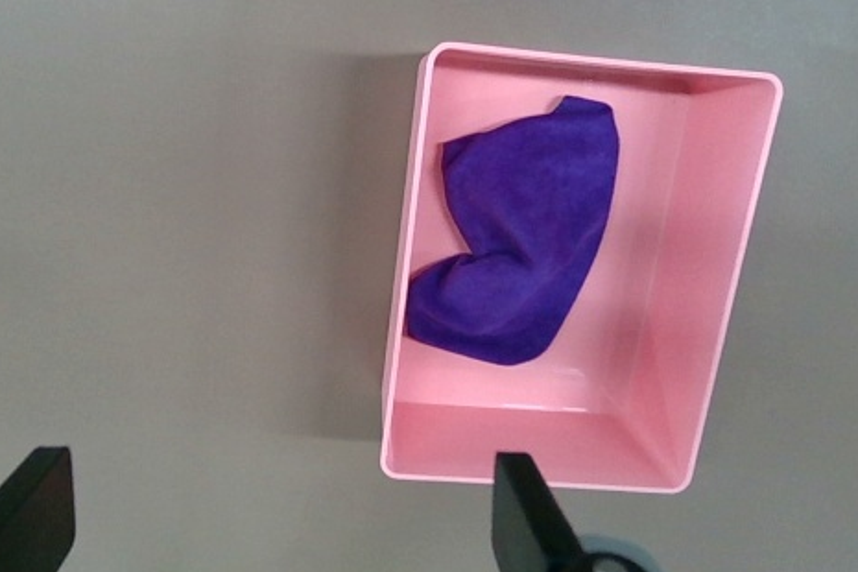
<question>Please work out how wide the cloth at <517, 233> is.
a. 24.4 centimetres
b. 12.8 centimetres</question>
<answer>b</answer>
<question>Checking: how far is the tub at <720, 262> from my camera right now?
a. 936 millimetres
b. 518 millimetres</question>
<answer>b</answer>
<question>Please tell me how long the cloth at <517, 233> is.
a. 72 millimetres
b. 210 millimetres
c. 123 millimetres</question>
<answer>b</answer>
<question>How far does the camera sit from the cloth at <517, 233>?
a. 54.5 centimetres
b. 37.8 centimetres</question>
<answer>a</answer>
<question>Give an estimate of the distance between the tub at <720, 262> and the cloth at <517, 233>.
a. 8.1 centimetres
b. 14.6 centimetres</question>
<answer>b</answer>
